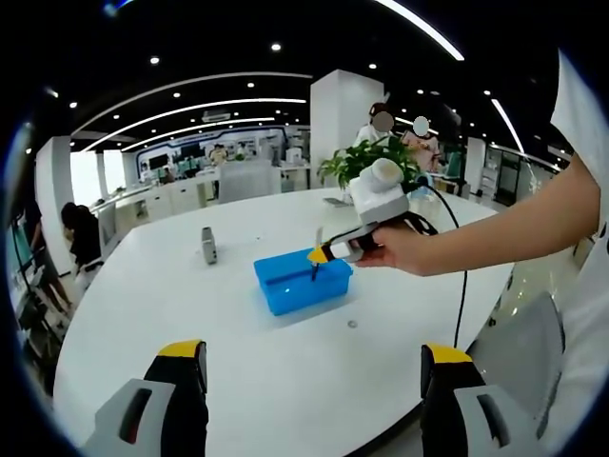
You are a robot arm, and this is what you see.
> What distance separates point (x=422, y=176) from the camera? In inches, please.
Its depth is about 27.4 inches.
> Camera-to-point (x=311, y=373) range? In inches, please.
Around 9.4 inches.
> How far is it from point (x=252, y=402) over to point (x=311, y=373)? In inches, please.
About 3.7 inches apart.
> Which is at a greater distance from the camera, point (x=273, y=407) or point (x=331, y=385)?
Point (x=331, y=385) is further.
> How far does point (x=319, y=407) lie from the point of view of this shot? In inches, please.
Depth: 7.6 inches.
